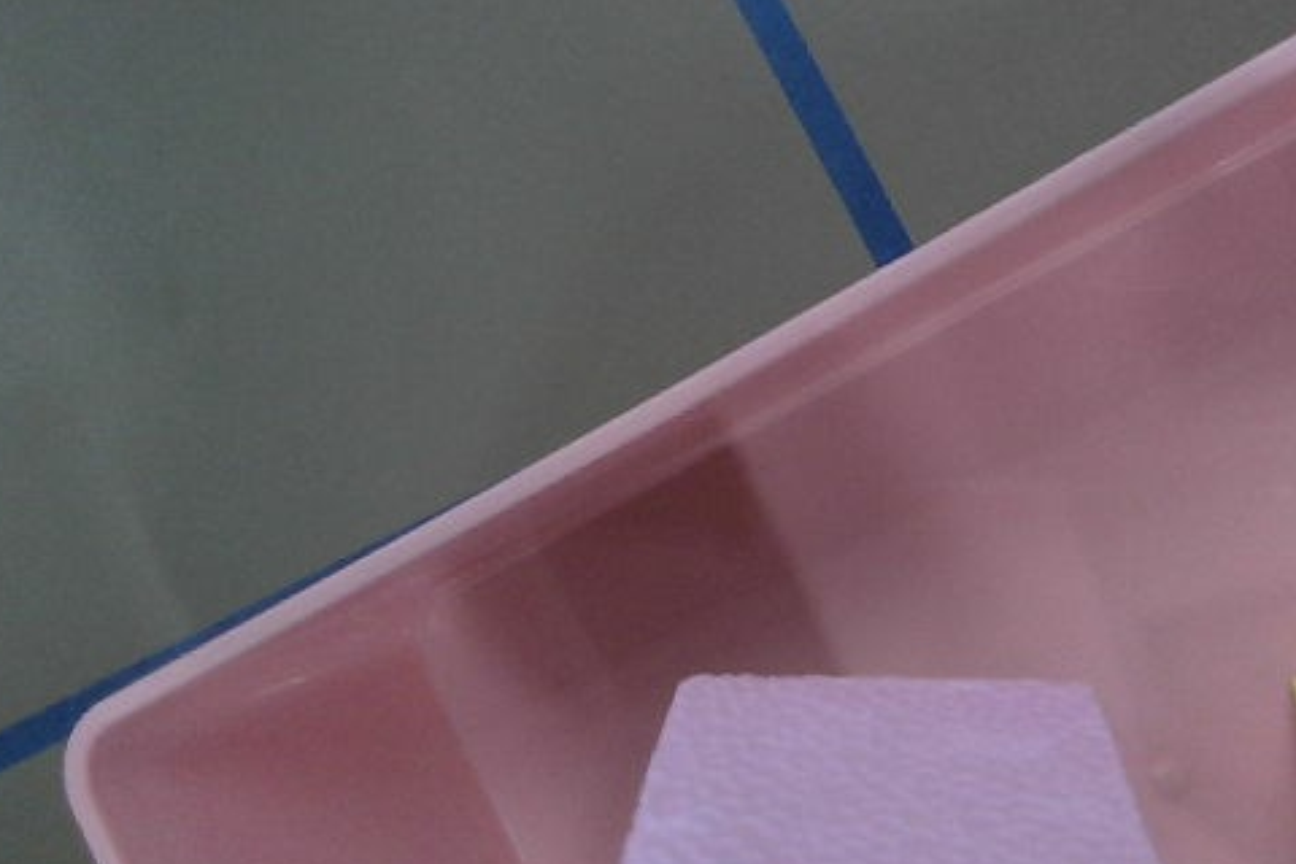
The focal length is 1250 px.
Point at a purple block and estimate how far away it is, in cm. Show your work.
Position in the image: (824, 811)
Endpoints: (638, 810), (1138, 810)
Apparent size = 1138 - 638 = 500 px
Real size ~ 4.3 cm
Depth = focal length * real size / apparent size = 1250 * 4.3 / 500 = 10.8 cm
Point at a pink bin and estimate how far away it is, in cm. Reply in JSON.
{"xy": [1270, 398], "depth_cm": 27.1}
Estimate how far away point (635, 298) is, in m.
0.306
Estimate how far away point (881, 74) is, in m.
0.293
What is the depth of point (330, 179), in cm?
32.4
